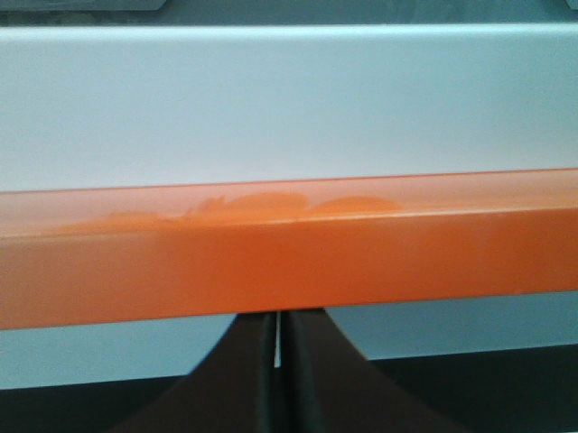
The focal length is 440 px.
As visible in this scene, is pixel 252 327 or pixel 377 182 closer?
pixel 252 327

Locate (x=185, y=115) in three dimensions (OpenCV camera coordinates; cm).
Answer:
(-2.3, -2.0, 11.0)

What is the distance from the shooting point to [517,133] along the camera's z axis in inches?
4.75

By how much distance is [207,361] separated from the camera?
75 millimetres

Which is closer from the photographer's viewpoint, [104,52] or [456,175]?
[104,52]

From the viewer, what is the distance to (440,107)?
0.115 metres

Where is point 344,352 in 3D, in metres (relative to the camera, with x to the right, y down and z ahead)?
(0.012, 0.028, 0.080)

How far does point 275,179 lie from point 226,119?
21mm

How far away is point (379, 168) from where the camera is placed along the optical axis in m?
0.121

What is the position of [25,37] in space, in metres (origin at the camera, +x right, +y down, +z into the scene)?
(-0.056, -0.035, 0.100)

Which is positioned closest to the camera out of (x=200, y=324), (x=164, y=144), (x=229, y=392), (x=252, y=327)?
(x=229, y=392)

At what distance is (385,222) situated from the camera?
0.310 ft

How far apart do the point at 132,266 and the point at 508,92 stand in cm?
10.1

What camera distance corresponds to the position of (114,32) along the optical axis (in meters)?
0.102

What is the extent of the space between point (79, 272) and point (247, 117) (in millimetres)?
52

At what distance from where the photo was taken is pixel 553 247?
3.90 inches

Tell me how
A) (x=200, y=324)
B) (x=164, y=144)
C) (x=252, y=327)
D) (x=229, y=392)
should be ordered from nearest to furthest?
(x=229, y=392)
(x=252, y=327)
(x=164, y=144)
(x=200, y=324)

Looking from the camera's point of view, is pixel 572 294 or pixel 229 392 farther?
pixel 572 294

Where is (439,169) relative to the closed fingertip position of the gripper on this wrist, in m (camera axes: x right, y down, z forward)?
(0.044, -0.038, 0.003)

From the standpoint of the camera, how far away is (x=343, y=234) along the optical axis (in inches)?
3.72

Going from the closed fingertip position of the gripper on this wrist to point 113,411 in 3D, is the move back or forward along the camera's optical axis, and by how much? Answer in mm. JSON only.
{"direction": "forward", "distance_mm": 75}

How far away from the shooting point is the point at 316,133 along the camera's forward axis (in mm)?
115

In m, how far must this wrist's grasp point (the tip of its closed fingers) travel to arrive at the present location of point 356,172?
0.042

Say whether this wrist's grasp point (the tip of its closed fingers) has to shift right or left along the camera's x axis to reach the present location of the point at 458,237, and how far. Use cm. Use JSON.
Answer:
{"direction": "right", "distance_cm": 3.8}

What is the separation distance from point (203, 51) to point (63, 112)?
0.037 metres

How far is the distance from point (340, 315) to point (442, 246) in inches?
4.83

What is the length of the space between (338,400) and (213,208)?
46mm
